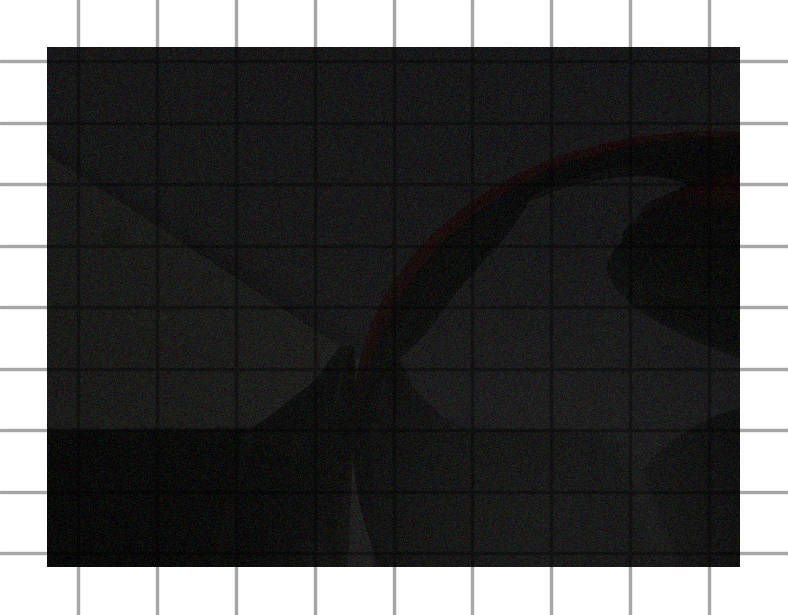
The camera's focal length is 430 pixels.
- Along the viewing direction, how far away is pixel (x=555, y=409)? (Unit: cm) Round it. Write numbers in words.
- Ninety centimetres
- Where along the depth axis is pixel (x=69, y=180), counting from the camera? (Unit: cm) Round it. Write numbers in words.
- Forty-nine centimetres
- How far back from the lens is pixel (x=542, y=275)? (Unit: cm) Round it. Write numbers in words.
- Sixty centimetres
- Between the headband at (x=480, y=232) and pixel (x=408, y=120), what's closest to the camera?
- The headband at (x=480, y=232)
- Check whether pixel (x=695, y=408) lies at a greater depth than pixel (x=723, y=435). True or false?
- True
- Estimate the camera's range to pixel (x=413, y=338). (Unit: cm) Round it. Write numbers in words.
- Twelve centimetres
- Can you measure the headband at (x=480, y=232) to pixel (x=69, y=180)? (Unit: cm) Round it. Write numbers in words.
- Fifty-five centimetres
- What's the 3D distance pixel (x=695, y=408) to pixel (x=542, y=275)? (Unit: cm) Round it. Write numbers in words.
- Forty-nine centimetres
